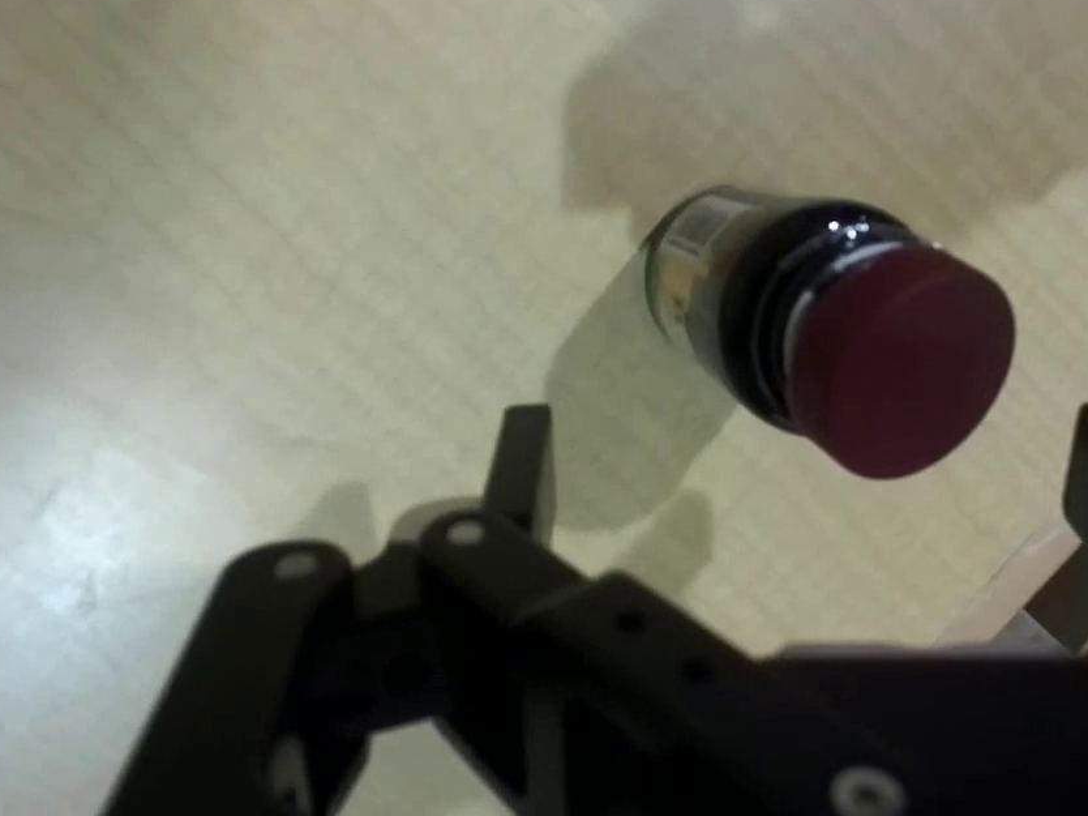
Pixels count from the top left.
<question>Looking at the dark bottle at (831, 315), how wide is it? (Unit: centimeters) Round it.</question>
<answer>4cm</answer>
